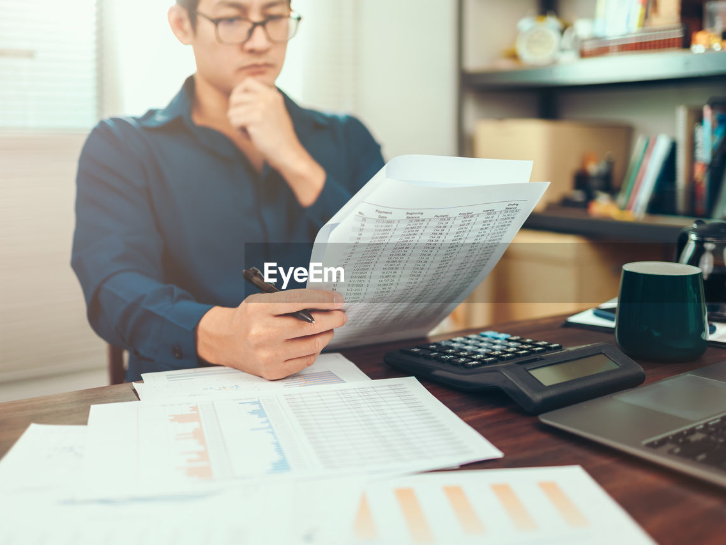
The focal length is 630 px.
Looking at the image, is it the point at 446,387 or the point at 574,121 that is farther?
the point at 574,121

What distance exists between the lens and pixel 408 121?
248 cm

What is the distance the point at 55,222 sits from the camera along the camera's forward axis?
5.99ft

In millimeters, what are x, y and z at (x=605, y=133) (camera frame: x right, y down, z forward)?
(900, -516, 2334)

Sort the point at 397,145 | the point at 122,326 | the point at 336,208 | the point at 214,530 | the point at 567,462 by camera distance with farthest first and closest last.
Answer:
1. the point at 397,145
2. the point at 336,208
3. the point at 122,326
4. the point at 567,462
5. the point at 214,530

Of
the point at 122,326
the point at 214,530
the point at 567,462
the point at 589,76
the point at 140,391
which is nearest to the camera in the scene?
the point at 214,530

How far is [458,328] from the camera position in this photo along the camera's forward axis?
8.21ft

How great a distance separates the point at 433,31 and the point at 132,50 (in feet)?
3.83

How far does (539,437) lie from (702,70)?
1676mm

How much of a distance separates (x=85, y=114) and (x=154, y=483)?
1.64 meters

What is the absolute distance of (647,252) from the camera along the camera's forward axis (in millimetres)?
2259

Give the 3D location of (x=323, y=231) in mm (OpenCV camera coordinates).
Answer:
(-41, -42, 653)

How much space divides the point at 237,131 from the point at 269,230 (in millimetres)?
265

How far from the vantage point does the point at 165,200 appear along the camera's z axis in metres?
1.45

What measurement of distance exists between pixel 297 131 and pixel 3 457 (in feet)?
4.29

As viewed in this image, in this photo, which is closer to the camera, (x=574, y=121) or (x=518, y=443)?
(x=518, y=443)

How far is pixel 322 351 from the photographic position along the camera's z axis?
2.82ft

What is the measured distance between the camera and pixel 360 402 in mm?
636

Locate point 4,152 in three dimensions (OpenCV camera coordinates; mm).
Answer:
(-981, -329, 1734)

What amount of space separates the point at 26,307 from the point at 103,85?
0.68 metres

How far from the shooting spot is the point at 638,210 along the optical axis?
2094 mm

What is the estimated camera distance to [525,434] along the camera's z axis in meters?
0.57

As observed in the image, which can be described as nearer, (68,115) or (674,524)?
(674,524)
